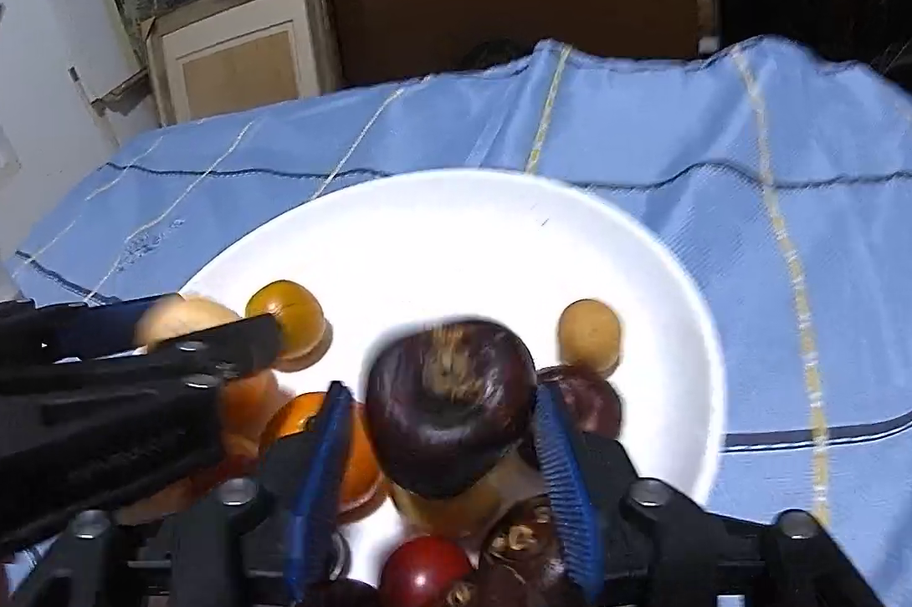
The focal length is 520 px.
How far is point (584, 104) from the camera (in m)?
0.358
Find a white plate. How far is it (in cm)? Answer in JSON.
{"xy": [461, 239], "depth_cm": 26.3}
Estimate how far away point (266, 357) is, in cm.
15.2
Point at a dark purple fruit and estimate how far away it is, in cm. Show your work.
Location: (448, 406)
Endpoints: (370, 438), (535, 370)
Size in pixels = sqrt((535 - 370)^2 + (438 - 370)^2) = 178 px
Physical size ≈ 4.1 cm
Distance = focal length * physical size / size in pixels = 520 * 4.1 / 178 = 12.0 cm
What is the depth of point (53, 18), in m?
0.992
